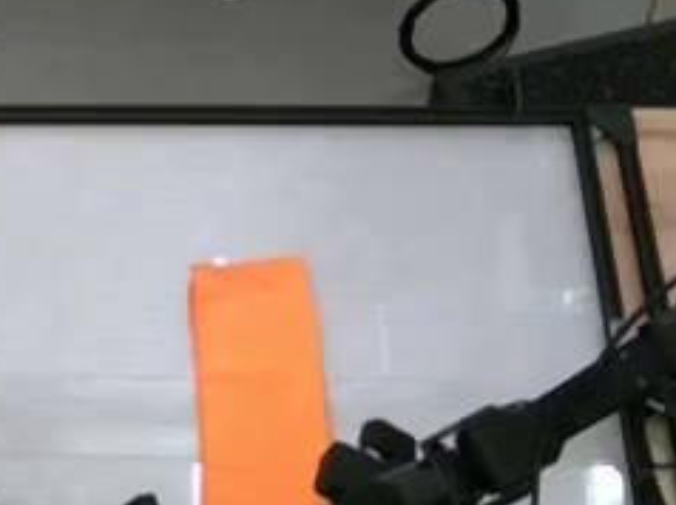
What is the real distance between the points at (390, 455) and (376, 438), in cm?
2.2
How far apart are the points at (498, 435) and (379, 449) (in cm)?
18.6
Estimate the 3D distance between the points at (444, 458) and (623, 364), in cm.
17.6
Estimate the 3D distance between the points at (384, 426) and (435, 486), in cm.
17.1
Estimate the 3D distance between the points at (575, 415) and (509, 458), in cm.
6.9
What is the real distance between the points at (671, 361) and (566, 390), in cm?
8.8
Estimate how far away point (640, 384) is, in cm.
68.2
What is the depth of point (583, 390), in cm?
71.5
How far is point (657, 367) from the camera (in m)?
0.67
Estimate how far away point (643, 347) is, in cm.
68.0
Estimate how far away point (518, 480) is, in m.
0.75
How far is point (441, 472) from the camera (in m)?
0.78
